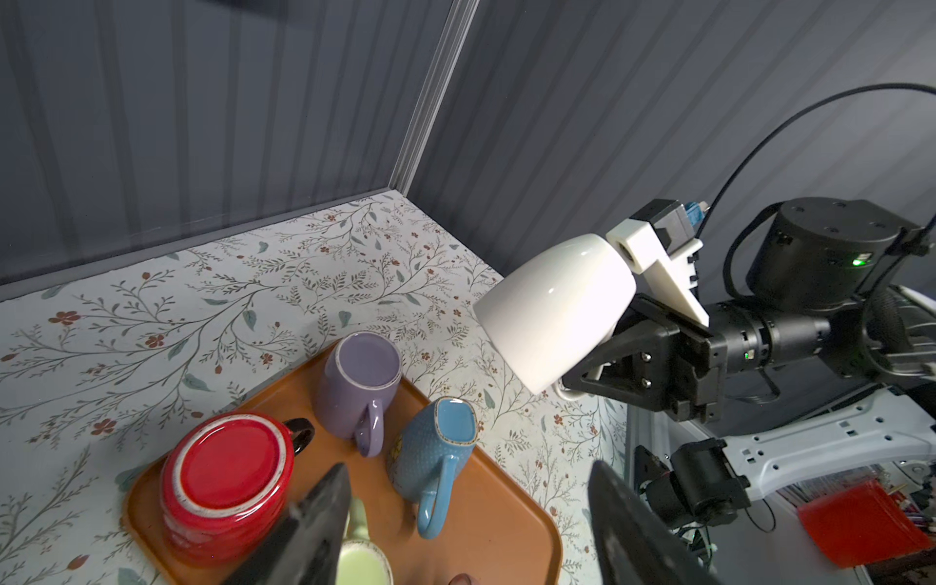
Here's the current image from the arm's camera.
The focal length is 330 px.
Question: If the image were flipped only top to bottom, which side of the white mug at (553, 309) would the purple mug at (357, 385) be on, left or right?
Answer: left

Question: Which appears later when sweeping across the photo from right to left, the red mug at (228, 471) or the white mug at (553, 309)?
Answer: the red mug

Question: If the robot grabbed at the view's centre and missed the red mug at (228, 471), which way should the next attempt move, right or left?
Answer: left

